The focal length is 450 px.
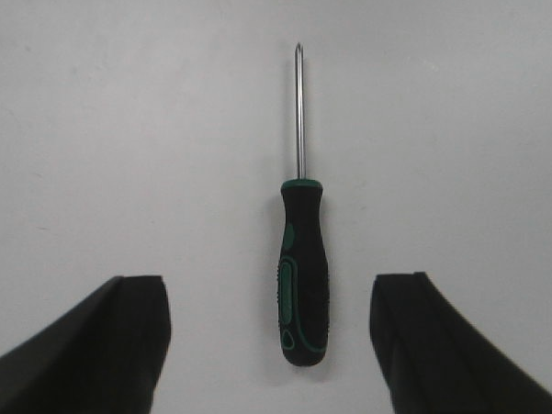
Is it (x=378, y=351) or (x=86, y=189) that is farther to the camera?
(x=86, y=189)

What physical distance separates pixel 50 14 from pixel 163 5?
8.3cm

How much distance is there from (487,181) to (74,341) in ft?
0.942

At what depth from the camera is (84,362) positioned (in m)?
0.082

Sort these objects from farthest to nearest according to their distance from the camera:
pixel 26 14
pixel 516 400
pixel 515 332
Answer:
pixel 26 14 > pixel 515 332 > pixel 516 400

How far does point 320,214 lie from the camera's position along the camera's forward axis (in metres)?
0.301

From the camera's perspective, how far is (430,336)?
0.092 metres

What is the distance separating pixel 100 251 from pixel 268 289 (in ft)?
0.368

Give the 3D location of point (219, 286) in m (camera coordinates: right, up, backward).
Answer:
(-0.036, -0.051, -0.292)

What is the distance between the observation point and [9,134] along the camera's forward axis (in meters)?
0.311

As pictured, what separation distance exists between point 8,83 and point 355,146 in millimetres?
249

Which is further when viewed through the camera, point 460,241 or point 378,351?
point 460,241

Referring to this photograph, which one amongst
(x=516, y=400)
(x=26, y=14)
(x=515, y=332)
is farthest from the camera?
(x=26, y=14)

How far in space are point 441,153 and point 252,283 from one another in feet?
0.504

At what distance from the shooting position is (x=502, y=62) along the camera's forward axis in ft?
1.052

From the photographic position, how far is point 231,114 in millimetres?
314

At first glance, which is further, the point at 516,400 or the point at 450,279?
the point at 450,279

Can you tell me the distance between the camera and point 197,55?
12.70 inches

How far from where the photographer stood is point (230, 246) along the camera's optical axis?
297mm

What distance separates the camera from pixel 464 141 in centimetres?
31.0

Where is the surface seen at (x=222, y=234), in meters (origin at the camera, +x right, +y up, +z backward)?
(-0.035, -0.018, -0.298)

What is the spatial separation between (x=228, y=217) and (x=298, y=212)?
52 millimetres

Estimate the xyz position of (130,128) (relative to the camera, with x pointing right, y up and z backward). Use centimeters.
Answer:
(-10.0, 5.4, -31.2)
